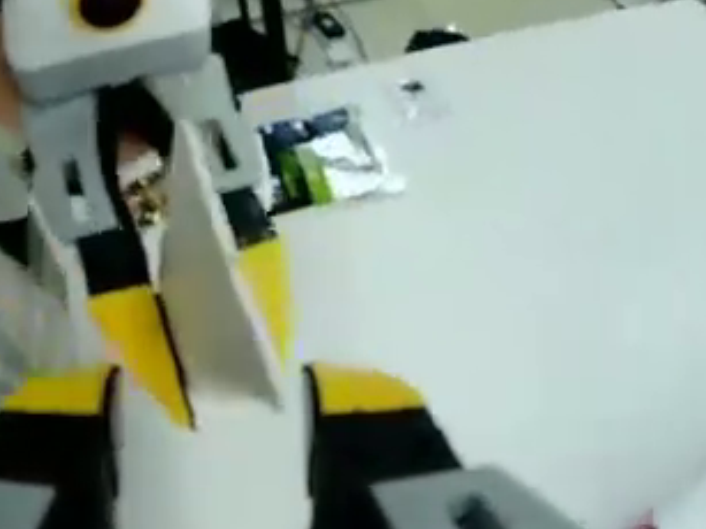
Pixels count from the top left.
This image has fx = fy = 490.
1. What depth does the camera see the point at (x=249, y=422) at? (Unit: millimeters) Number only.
305
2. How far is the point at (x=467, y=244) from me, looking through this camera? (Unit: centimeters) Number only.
39.1
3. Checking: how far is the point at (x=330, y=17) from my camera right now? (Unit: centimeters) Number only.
181.4
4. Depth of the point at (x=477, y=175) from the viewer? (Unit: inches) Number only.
17.0
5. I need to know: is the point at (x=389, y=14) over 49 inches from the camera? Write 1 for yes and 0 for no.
1
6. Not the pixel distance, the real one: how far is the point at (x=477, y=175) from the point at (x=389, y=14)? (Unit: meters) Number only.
1.710
